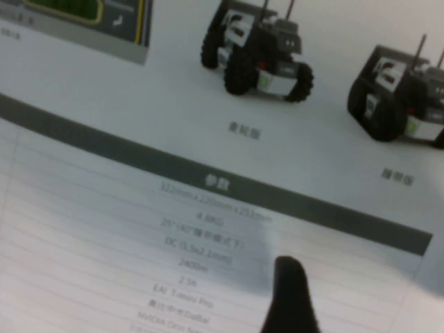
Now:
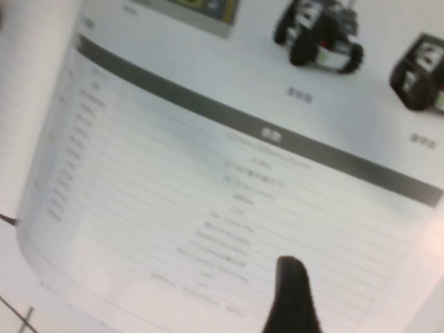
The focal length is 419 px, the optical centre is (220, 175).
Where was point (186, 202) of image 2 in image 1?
[120, 277]
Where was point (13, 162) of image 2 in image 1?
out of view
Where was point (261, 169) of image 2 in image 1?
[211, 225]
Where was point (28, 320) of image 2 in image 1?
out of view
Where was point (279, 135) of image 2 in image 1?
[227, 182]
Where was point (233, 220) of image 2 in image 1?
[183, 293]
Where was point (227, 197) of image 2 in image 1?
[173, 265]
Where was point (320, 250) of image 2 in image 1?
hidden
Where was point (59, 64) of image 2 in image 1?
out of view
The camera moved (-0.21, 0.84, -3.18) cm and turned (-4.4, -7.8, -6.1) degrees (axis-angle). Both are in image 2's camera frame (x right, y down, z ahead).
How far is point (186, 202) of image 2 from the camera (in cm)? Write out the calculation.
In image 1: (120, 277)
Lens distortion: small
With the camera's turn undone = (120, 277) rotated by (4.4, 7.8, 6.1) degrees = (172, 234)
Disparity in y = 234 - 202 = 32 px
Pixels from centre = 234 - 175 = 59 px
Depth = (focal length * move down - pixels from centre * move ahead) / disparity = (419 * 0.84 - 59 * (-3.18)) / 32 = (351.96 - (-187.62)) / 32 = 539.58 / 32 = 16.9 cm
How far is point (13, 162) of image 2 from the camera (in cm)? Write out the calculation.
In image 1: out of view, so can't triangulate
Estimated depth ~ 23.0 cm
